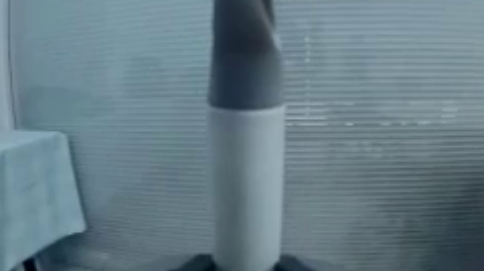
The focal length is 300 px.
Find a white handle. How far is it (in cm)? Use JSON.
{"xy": [244, 168], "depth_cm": 8.6}
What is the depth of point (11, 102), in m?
1.14
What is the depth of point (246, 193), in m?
0.09
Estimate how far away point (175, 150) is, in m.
1.08
